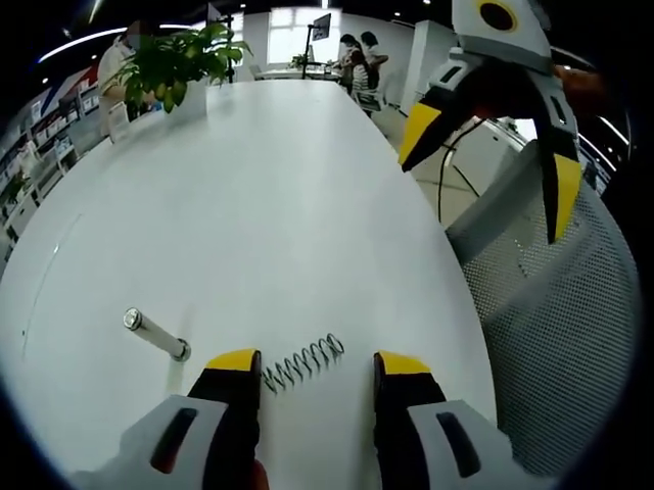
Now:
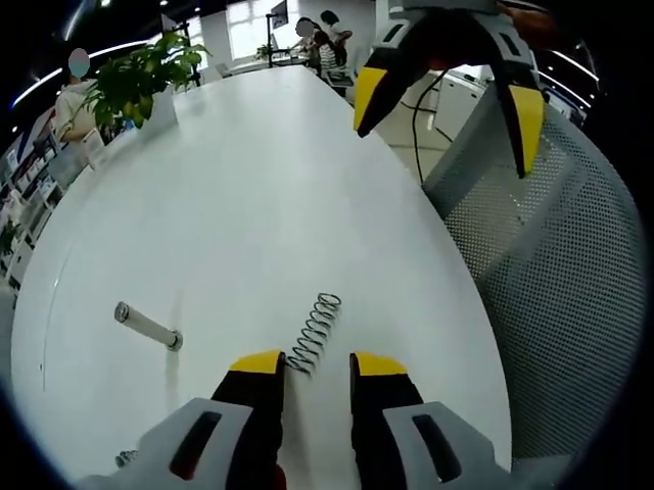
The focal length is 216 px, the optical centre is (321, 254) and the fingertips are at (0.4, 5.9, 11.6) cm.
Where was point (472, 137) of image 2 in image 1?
[504, 190]
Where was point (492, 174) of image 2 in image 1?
[514, 227]
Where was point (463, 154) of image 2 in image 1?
[493, 206]
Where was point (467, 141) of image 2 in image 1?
[499, 194]
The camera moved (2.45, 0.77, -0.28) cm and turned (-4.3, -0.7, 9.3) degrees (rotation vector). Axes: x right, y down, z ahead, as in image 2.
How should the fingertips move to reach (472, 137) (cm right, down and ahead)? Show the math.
Match in image 1: (504, 190)
Lens distortion: too large to triangulate
Depth ≈ 15.2 cm
Right of the camera ≈ 15.0 cm
Down from the camera ≈ -11.7 cm
Offset = (right, down, depth) - fingertips = (15.0, -11.7, 15.2) - (0.4, 5.9, 11.6) = (14.6, -17.6, 3.6) cm
If I closed now, would that point be between the fingertips? no
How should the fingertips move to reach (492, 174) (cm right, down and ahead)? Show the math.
Match in image 1: (514, 227)
Lens distortion: too large to triangulate
Depth ≈ 15.3 cm
Right of the camera ≈ 16.8 cm
Down from the camera ≈ -8.0 cm
Offset = (right, down, depth) - fingertips = (16.8, -8.0, 15.3) - (0.4, 5.9, 11.6) = (16.4, -13.9, 3.7) cm
If I closed now, would that point be between the fingertips? no
